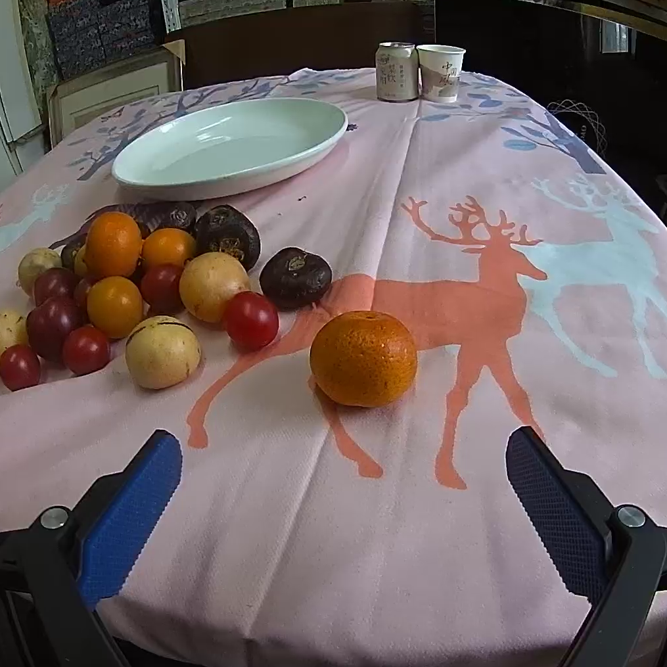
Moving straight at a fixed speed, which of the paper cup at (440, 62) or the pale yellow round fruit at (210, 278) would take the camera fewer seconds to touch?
The pale yellow round fruit.
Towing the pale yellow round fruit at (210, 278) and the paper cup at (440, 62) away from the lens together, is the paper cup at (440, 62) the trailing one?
No.
